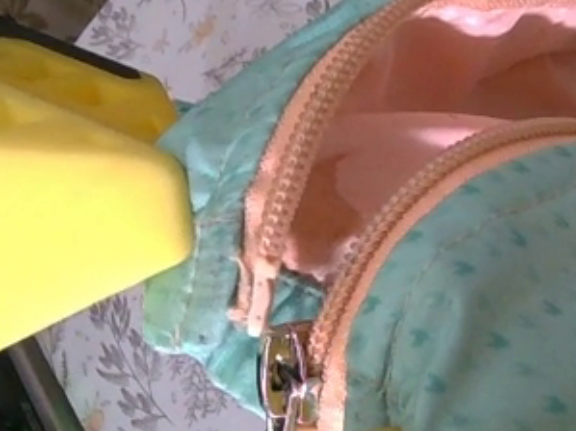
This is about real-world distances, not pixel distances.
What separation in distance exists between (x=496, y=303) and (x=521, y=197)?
18 mm

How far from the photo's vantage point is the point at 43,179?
0.348 ft

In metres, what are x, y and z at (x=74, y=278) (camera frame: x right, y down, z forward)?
(-0.029, 0.008, 0.110)

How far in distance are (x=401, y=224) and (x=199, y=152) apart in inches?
1.25

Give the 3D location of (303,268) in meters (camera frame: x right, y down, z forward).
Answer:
(0.002, 0.007, 0.102)

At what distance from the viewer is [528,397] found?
0.253 ft

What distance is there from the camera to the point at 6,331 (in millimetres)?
110

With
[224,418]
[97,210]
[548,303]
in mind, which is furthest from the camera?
[224,418]

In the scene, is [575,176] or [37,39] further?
[37,39]

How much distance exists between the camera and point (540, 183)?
0.325 ft

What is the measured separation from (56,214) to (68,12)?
0.596 m

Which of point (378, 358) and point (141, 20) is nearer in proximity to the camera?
point (378, 358)

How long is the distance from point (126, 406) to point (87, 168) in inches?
12.65

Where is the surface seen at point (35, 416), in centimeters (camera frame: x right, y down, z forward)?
(-13.4, 10.9, 43.8)

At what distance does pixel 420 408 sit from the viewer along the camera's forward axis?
0.079m

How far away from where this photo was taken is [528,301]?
0.285ft

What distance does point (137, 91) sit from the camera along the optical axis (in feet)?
0.446

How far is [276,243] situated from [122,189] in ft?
0.077

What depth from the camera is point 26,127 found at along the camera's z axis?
0.365ft

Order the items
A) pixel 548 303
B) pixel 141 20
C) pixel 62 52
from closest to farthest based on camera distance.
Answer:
pixel 548 303 < pixel 62 52 < pixel 141 20

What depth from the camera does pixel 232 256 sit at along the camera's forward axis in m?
0.105

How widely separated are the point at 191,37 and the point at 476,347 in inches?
17.34
